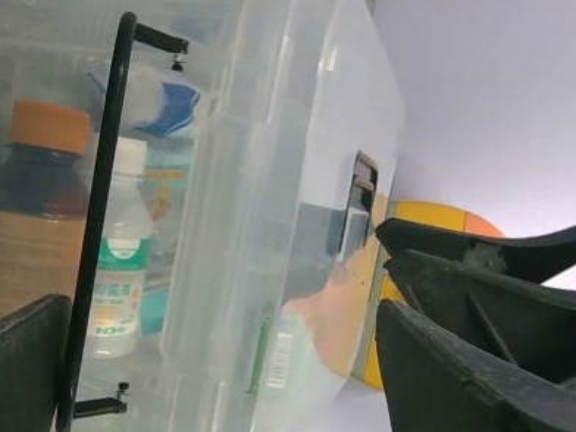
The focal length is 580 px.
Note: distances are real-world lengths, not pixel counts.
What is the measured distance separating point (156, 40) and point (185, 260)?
0.195 feet

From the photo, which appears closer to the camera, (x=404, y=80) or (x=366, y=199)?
(x=366, y=199)

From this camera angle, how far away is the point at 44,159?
0.207 meters

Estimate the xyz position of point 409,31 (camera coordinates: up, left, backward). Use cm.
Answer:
(27.1, -17.7, -87.1)

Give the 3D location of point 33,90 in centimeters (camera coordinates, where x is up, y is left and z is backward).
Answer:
(4.6, 9.3, -20.5)

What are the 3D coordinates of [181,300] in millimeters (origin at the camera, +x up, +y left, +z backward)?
(-22, 28, -148)

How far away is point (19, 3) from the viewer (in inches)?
7.66

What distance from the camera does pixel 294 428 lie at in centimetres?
23.4

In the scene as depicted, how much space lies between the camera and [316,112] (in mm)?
160

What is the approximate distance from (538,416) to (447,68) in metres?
0.838

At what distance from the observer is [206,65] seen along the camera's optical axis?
0.154 meters

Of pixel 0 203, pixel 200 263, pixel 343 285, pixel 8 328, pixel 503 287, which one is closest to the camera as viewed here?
pixel 8 328

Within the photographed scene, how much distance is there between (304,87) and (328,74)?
0.012 m

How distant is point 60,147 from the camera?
0.207 m

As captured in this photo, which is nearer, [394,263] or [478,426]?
[478,426]

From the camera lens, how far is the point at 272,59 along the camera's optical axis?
150mm

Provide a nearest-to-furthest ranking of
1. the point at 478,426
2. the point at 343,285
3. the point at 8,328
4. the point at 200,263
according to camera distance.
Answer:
the point at 478,426, the point at 8,328, the point at 200,263, the point at 343,285

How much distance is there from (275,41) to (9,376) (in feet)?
0.332

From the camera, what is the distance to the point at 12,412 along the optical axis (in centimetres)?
10.6

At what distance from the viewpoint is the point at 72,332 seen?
0.130 metres

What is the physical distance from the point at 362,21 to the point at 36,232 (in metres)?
0.135

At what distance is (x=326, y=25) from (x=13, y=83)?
0.121 m
